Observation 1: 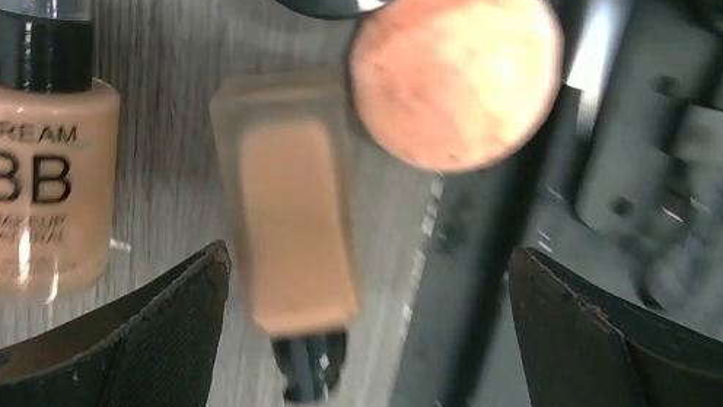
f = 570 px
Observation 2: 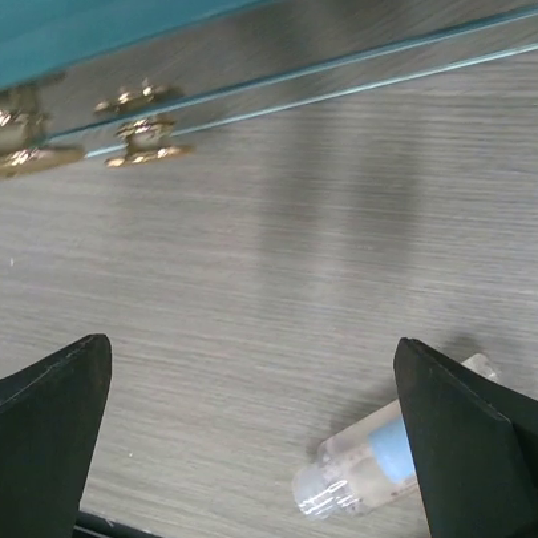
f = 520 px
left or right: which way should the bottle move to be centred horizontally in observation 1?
Right

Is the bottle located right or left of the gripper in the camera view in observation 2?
Right

